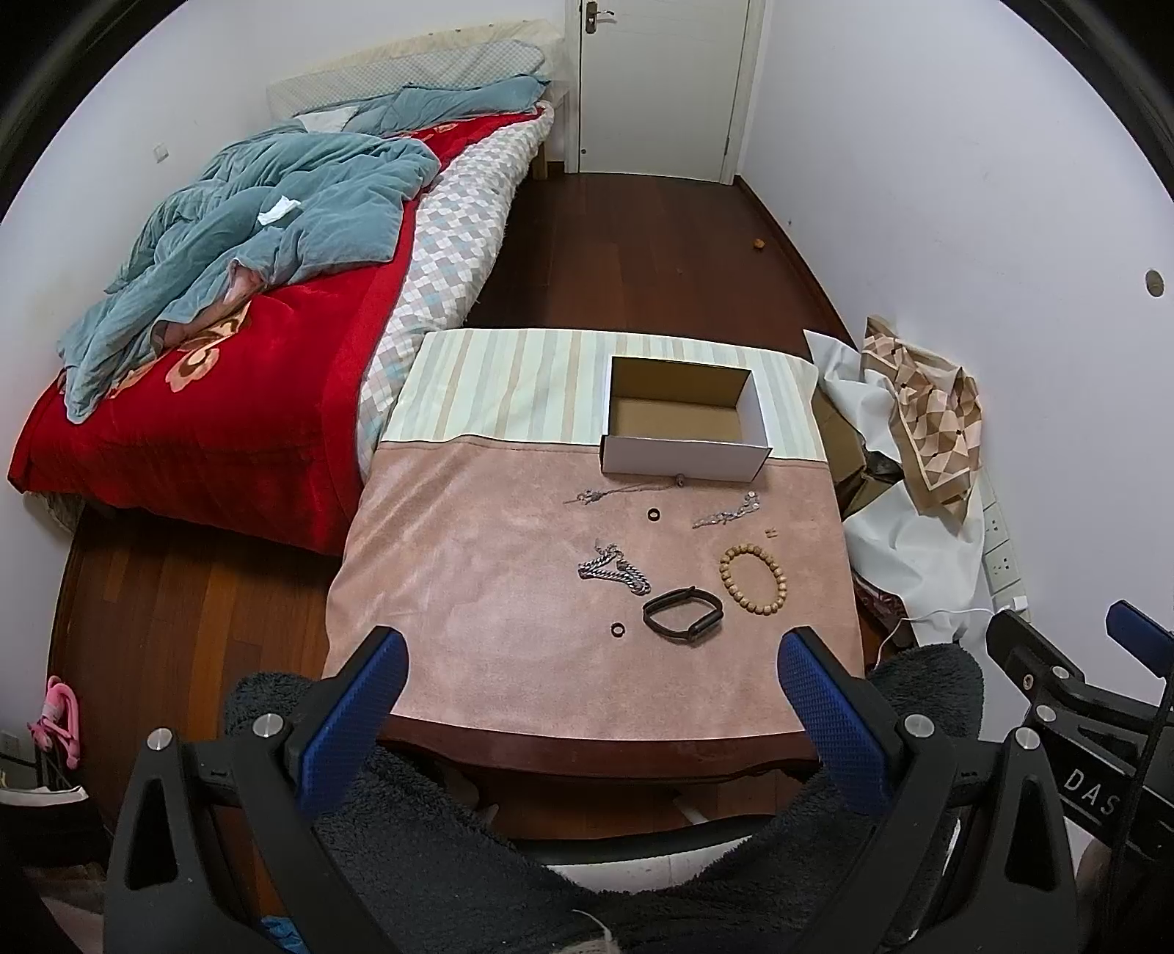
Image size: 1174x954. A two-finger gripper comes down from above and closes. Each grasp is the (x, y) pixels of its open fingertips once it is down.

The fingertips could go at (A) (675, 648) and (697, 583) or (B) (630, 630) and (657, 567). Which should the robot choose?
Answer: A

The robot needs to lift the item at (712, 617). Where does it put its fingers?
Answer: [[683, 656], [698, 578]]

